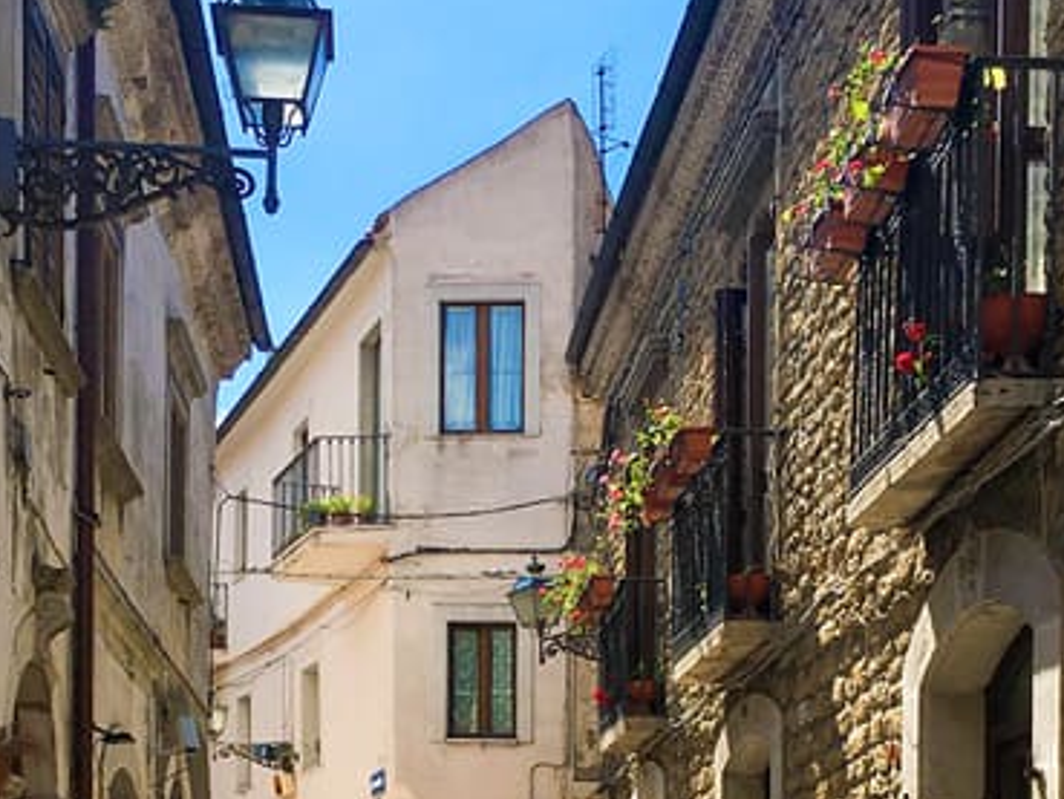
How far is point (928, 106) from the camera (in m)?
7.035
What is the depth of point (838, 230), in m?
8.047
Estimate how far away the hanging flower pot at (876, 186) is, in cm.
762.9
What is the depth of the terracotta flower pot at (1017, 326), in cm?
648.4
